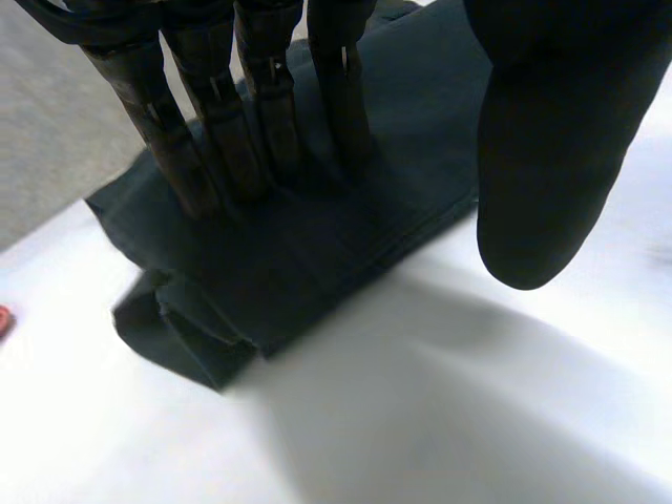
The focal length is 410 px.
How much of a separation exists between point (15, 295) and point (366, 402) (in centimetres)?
33.8

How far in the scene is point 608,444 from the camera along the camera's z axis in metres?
0.141

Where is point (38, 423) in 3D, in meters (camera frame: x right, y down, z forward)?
(-0.156, 0.088, 0.213)

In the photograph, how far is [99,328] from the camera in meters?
0.258

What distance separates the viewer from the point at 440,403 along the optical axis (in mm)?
164

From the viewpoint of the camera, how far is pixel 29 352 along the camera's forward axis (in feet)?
0.880

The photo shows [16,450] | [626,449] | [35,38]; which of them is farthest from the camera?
[35,38]

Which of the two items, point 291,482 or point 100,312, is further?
point 100,312

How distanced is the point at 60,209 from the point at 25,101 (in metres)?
0.146

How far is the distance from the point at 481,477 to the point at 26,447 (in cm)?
21.6

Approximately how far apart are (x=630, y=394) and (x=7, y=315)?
39.3 centimetres

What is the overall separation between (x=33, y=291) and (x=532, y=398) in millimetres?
378

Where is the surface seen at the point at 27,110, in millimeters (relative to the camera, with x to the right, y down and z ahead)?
(-409, -192, 540)

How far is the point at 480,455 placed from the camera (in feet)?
0.486

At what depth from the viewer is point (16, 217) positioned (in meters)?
0.562

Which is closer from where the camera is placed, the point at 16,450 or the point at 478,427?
the point at 478,427

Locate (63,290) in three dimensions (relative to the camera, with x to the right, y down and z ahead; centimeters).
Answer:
(-21.5, 2.7, 32.1)

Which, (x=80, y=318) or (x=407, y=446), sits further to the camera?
(x=80, y=318)

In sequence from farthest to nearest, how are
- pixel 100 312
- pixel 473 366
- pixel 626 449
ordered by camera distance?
pixel 100 312
pixel 473 366
pixel 626 449

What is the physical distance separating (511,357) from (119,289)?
25.2 centimetres

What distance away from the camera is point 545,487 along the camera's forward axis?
137mm

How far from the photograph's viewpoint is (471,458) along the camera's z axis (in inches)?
5.83

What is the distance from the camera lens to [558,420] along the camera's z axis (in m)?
0.150
